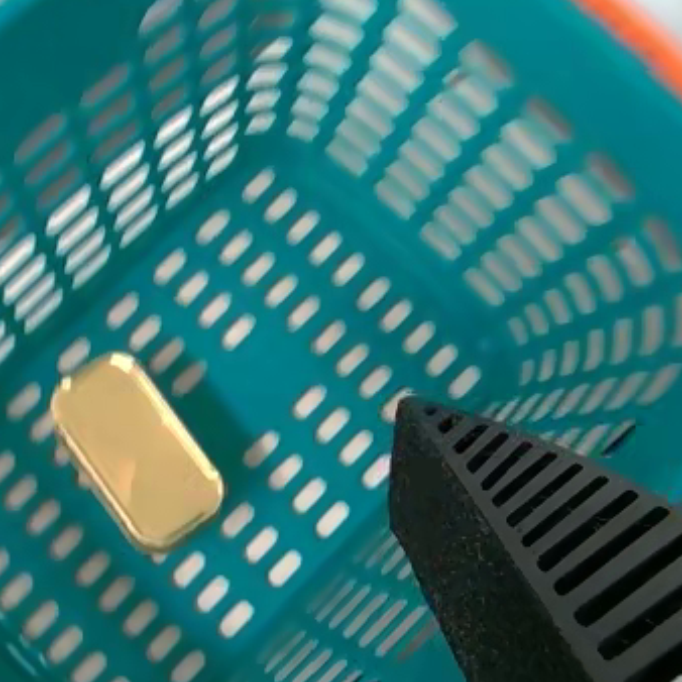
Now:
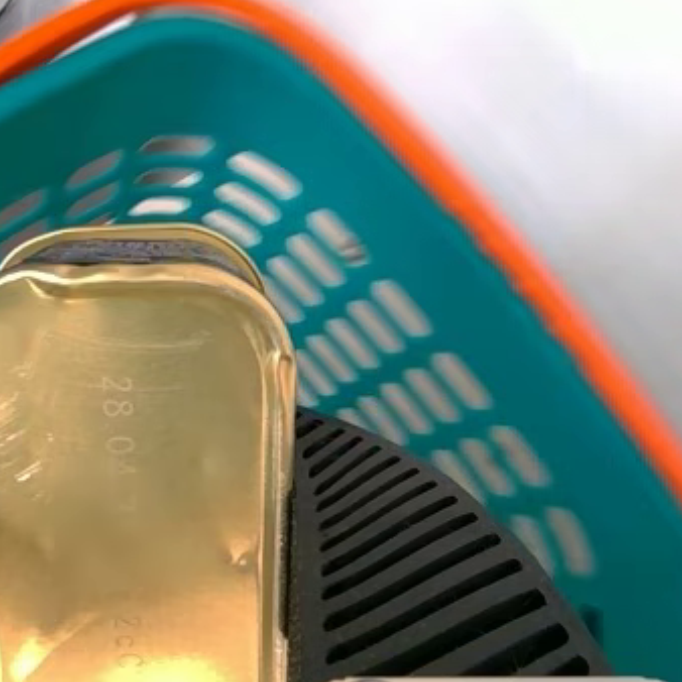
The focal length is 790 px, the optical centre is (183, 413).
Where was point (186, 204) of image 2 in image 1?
[295, 17]
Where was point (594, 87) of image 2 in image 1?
out of view
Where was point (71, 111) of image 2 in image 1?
out of view
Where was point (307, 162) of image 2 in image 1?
out of view
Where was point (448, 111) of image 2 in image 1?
out of view
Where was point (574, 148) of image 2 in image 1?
out of view
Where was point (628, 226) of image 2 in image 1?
out of view
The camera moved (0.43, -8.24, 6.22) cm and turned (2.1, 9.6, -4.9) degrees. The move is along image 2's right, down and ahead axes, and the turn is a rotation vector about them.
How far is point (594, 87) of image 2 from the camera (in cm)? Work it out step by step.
In image 1: out of view, so can't triangulate
Estimated depth ~ 33.2 cm
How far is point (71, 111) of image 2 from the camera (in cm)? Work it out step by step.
In image 1: out of view, so can't triangulate
Estimated depth ~ 21.5 cm
